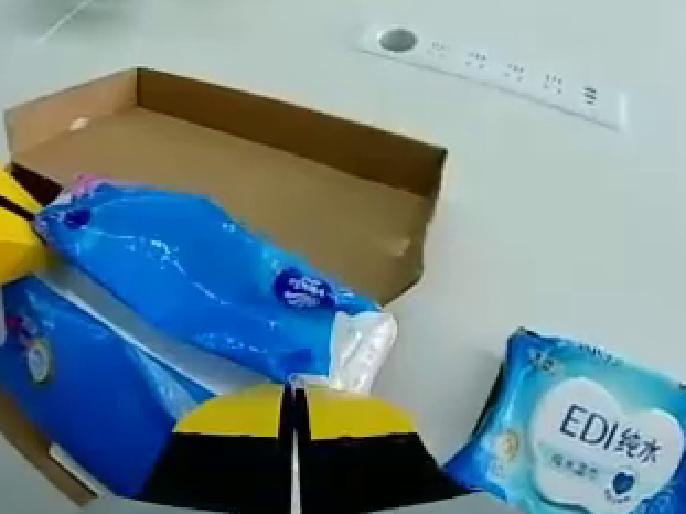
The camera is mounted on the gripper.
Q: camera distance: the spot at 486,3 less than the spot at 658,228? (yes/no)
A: No.
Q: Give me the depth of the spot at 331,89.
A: 0.42 m.
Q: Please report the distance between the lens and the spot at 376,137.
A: 0.34 m.
